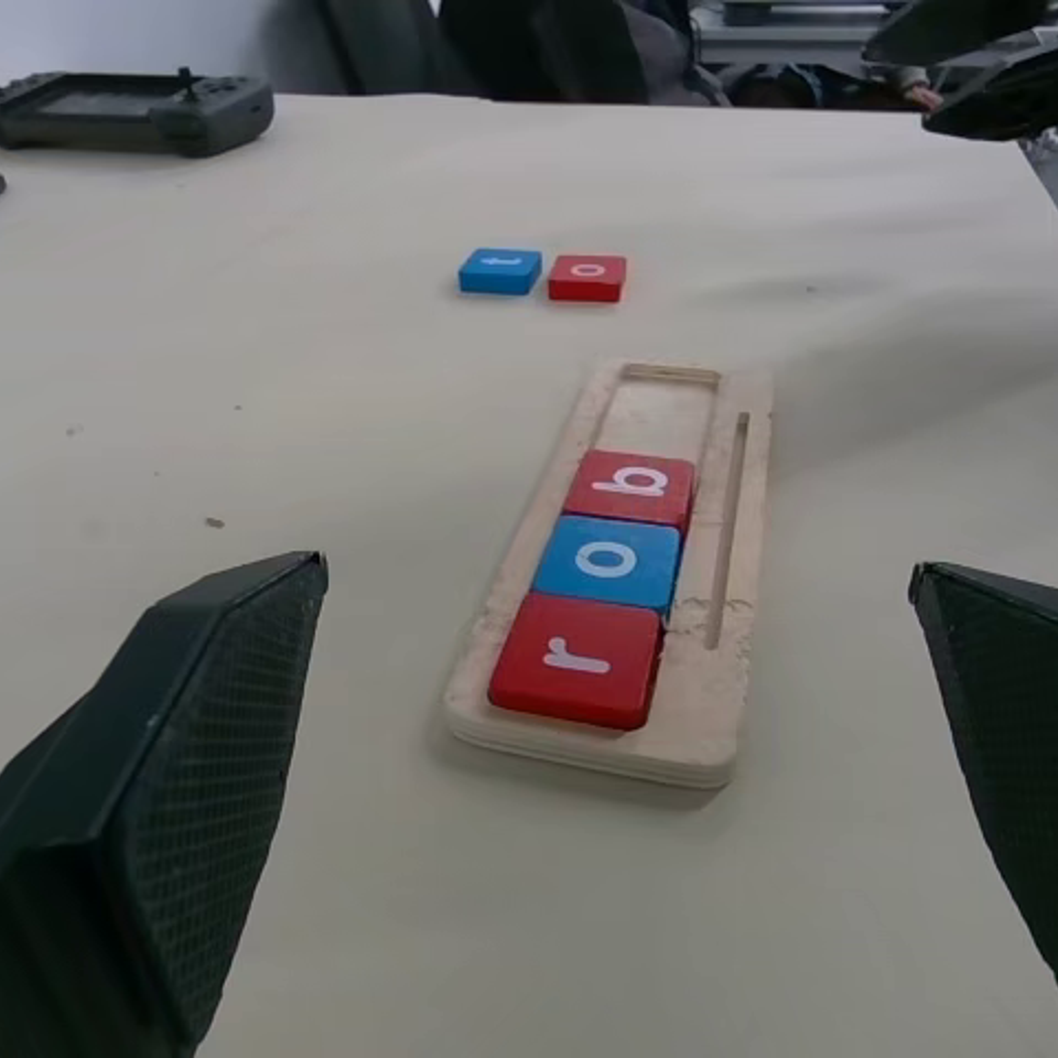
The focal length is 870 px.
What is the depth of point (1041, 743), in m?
0.08
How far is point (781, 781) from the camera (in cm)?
18.1
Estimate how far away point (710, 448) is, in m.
0.27
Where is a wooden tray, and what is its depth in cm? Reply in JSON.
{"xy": [702, 688], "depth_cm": 18.8}
